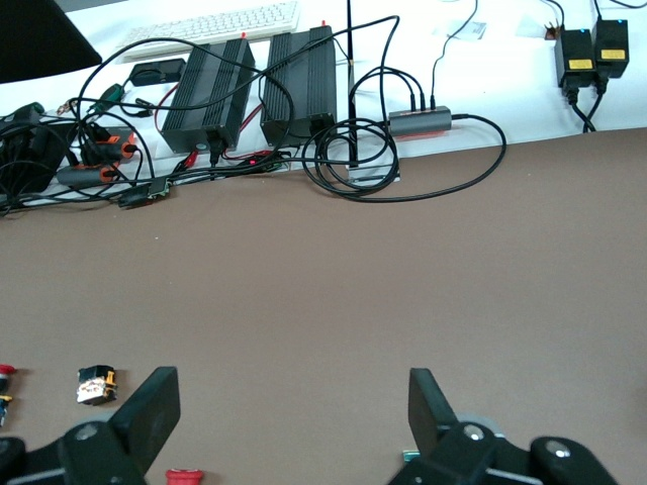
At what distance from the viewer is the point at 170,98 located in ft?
2.616

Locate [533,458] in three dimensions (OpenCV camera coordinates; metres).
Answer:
(0.052, 0.053, 0.097)

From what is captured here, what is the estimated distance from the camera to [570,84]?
608 mm

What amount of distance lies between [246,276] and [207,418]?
18.7 centimetres

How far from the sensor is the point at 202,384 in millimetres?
485

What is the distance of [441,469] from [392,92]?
2.254ft

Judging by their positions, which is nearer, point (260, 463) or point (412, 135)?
point (260, 463)

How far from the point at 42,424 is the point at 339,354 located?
39.2 centimetres

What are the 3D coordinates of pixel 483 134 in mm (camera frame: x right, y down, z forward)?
(240, -171, 595)

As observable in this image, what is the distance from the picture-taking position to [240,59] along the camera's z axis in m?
0.720

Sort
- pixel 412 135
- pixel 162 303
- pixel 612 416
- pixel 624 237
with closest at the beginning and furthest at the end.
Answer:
pixel 612 416, pixel 624 237, pixel 162 303, pixel 412 135

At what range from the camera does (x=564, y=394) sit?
407 millimetres

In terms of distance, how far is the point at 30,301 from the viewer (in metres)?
0.602

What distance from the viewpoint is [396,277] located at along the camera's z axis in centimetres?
50.8

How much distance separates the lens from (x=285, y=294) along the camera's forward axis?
20.67 inches

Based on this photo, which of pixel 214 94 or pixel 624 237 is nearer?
pixel 624 237

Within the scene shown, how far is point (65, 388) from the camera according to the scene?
518mm

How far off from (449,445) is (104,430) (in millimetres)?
92

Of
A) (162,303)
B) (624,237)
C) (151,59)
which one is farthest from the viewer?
(151,59)

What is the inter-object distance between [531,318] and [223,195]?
471mm

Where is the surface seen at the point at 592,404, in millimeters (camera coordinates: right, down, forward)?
(273, 162, 398)

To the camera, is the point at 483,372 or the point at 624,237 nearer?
the point at 483,372

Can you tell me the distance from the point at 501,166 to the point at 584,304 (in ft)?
0.721
